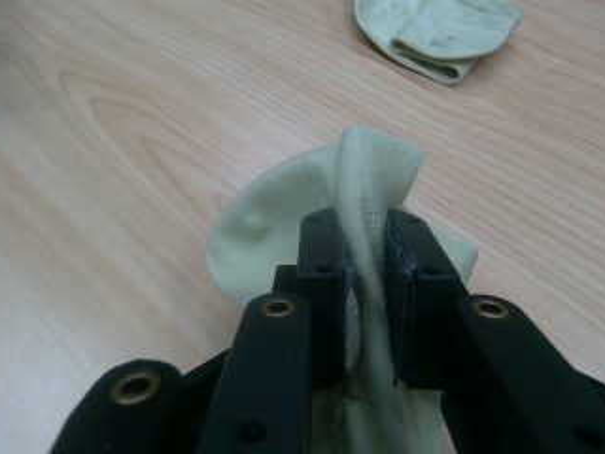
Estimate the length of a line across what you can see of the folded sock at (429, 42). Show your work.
Real span ≈ 6.6 cm
Opposite edges: (373, 42), (503, 42)
Span in pixels = 503 − 373 = 130 px
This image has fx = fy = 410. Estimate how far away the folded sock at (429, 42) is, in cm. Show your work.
Distance = focal length × real span / span in pixels = 410 × 6.6 / 130 = 20.8 cm
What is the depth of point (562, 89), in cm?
21.7
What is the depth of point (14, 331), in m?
0.138
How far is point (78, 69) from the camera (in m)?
0.210
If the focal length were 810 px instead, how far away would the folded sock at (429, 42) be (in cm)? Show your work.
Distance = focal length × real span / span in pixels = 810 × 6.6 / 130 = 41.1 cm
